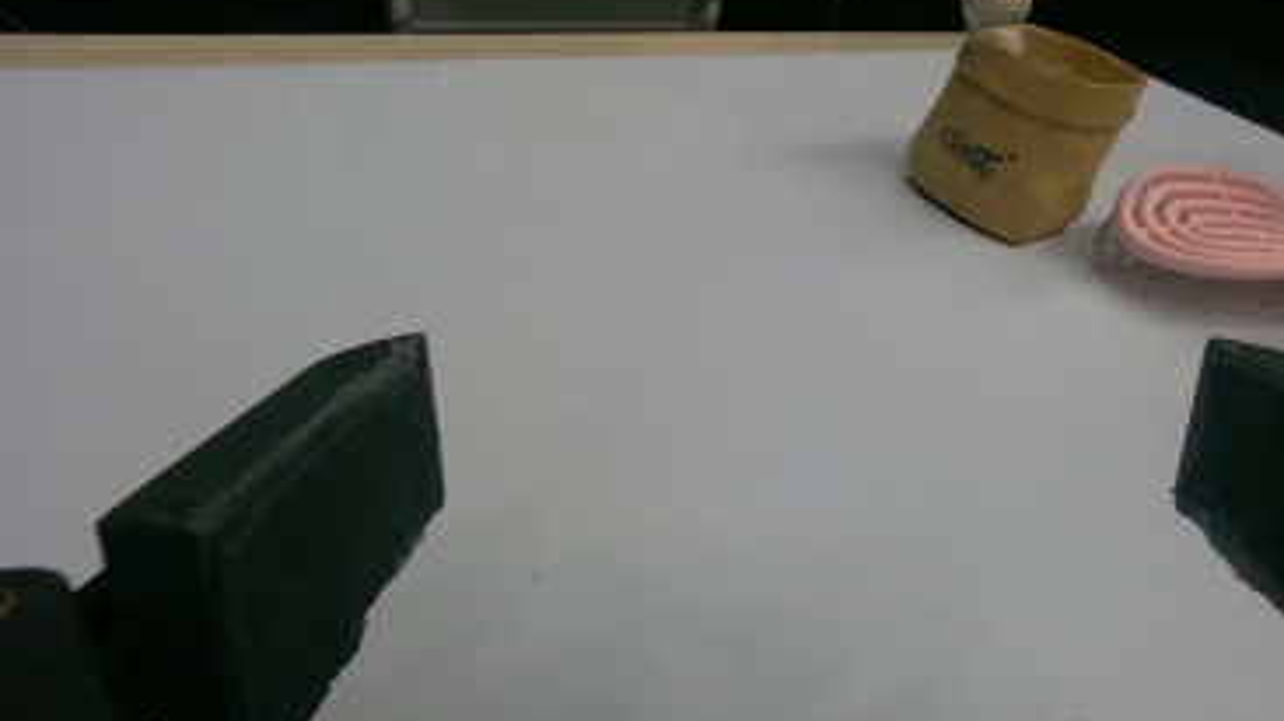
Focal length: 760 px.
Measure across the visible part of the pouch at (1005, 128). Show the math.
Physical size ~ 10.2 cm
Edges: (960, 220), (1054, 32)
Size in the image = sqrt((1054 - 960)**2 + (220 - 32)**2) = 210 px
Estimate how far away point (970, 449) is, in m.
0.226
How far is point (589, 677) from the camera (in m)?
0.146
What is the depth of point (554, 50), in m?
0.427
